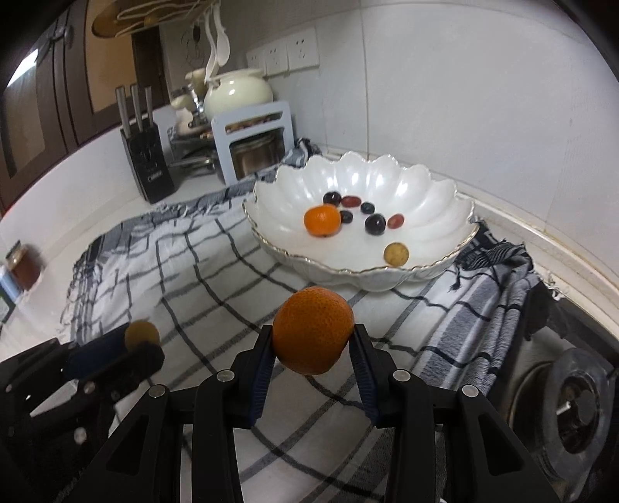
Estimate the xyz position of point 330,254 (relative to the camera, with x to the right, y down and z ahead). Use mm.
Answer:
(20, -14, 283)

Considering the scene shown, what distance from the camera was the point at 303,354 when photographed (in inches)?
3.96

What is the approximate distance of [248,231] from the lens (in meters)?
0.35

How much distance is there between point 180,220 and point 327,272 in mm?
355

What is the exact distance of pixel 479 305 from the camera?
0.20 metres

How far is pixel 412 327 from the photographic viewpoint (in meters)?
0.20

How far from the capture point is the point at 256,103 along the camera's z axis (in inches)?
15.84

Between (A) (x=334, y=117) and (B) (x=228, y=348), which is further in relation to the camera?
(A) (x=334, y=117)

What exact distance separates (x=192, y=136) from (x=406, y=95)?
0.52 metres

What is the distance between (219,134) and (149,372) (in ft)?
1.35

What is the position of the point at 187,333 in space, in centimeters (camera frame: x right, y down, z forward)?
(-13.5, 7.2, 22.2)

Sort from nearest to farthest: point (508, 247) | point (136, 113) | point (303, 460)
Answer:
point (303, 460)
point (508, 247)
point (136, 113)

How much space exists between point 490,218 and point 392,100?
246mm

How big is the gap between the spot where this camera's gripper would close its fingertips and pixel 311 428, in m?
0.09

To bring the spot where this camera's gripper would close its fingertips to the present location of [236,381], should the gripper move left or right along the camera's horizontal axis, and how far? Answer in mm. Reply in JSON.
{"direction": "left", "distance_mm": 28}

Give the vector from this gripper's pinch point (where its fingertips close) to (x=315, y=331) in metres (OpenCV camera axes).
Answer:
(0.000, -0.008, -0.028)

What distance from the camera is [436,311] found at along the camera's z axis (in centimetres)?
21.8

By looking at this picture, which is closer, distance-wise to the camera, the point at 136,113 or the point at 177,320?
the point at 177,320

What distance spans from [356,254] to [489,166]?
0.25 meters

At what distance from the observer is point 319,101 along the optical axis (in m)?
0.41

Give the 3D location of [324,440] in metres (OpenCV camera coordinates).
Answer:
(0.009, 0.129, 0.141)

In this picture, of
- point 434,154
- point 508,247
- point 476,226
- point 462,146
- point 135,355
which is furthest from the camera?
point 434,154

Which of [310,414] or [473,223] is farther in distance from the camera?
[473,223]

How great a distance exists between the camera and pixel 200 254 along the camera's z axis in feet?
1.06

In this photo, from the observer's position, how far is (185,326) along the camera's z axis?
0.748 feet

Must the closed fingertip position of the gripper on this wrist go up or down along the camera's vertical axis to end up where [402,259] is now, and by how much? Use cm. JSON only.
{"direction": "up", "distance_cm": 4.4}

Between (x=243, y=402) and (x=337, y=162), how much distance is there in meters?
0.38
